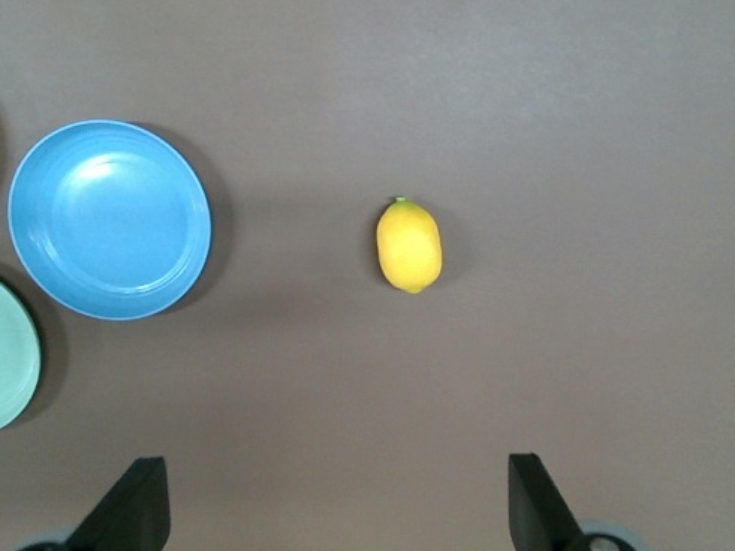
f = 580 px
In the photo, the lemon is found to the right of the gripper.
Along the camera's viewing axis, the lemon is five hundred thirty-one millimetres out.
